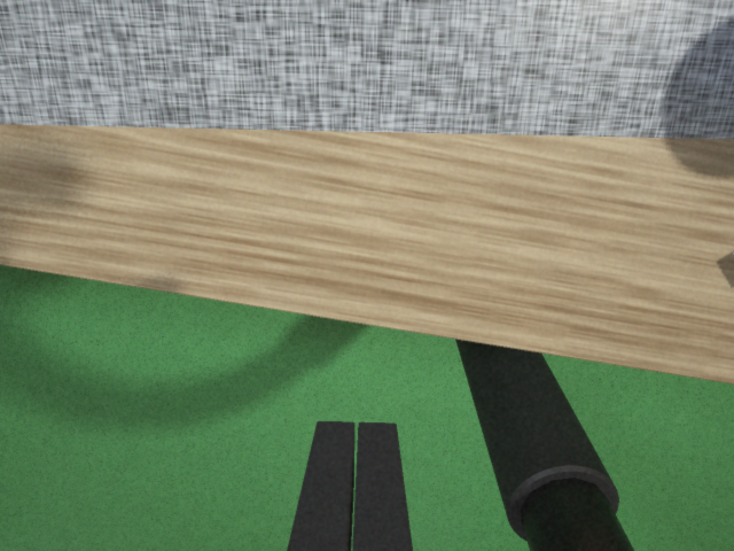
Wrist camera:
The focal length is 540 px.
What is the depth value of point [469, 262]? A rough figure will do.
14 inches
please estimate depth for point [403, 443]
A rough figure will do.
51 inches
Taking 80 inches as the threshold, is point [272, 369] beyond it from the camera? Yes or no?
no
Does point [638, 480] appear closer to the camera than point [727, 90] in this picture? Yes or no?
no
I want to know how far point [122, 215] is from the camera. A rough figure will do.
14 inches
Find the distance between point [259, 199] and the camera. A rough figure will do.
14 inches
